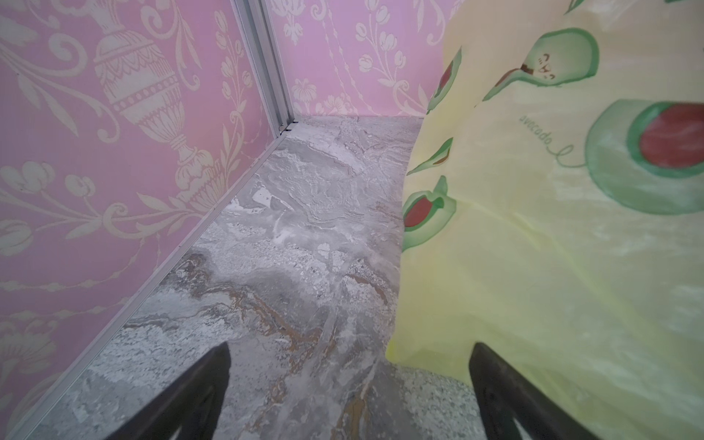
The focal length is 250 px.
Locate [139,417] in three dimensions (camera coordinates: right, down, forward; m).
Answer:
(-0.051, 0.046, 0.061)

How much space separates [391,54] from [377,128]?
0.107 meters

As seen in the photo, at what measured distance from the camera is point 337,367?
156 mm

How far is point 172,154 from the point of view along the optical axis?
0.961 feet

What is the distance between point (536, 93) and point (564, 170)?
40 millimetres

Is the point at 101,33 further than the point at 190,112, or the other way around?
the point at 190,112

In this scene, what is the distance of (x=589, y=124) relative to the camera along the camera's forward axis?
0.335ft

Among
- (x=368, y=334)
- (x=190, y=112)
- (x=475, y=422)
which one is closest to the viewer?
(x=475, y=422)

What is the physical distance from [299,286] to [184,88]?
0.895 feet

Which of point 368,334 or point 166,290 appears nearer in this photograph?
point 368,334

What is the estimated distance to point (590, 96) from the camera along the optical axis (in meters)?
0.104

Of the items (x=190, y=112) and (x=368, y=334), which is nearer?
(x=368, y=334)

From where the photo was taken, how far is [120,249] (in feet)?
0.827

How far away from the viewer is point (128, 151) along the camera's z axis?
0.818ft

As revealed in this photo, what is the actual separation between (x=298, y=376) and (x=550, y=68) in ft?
0.684

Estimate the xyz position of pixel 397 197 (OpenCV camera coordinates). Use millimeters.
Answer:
(50, -18, 259)

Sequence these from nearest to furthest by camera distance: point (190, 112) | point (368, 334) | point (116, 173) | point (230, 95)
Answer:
point (368, 334) < point (116, 173) < point (190, 112) < point (230, 95)

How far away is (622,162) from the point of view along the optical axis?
9.4 cm

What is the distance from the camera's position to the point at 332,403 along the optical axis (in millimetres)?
143

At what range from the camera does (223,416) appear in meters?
0.145

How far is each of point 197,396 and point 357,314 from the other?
0.381 ft

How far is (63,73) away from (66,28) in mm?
33

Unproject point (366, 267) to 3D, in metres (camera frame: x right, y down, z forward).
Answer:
(0.014, 0.040, 0.204)
